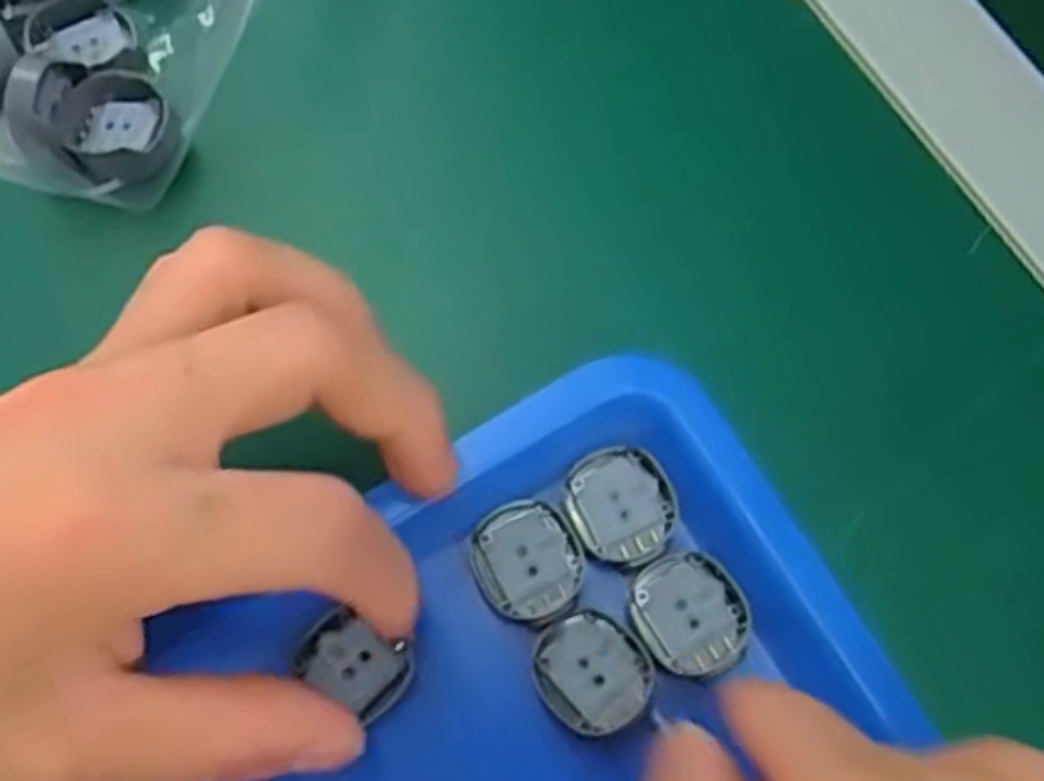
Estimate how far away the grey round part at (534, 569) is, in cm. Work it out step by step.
Opposite edges: (527, 499), (527, 624)
Actual span ≈ 3.0 cm
Span in pixels = 624 - 499 = 125 px
Focal length ≈ 1050 px
Distance from the camera = focal length × actual span / span in pixels = 1050 × 3.0 / 125 = 25.2 cm
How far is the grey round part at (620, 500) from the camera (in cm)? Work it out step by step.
Opposite edges: (623, 446), (623, 566)
Actual span ≈ 2.9 cm
Span in pixels = 566 - 446 = 120 px
Distance from the camera = focal length × actual span / span in pixels = 1050 × 2.9 / 120 = 25.4 cm
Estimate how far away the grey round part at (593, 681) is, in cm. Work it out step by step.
Opposite edges: (593, 609), (593, 738)
Actual span ≈ 3.0 cm
Span in pixels = 738 - 609 = 129 px
Distance from the camera = focal length × actual span / span in pixels = 1050 × 3.0 / 129 = 24.4 cm
